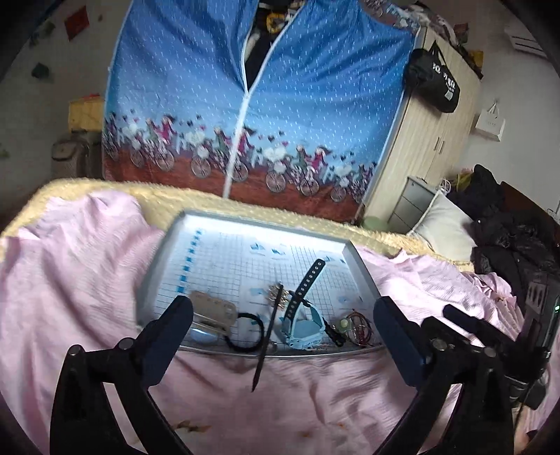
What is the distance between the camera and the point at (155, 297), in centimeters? 24 centimeters
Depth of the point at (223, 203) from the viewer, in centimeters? 52 centimeters
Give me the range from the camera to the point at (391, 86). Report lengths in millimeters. 804 millimeters
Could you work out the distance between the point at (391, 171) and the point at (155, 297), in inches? 52 inches
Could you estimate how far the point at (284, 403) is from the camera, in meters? 0.18 meters
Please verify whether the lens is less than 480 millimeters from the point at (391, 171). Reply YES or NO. NO
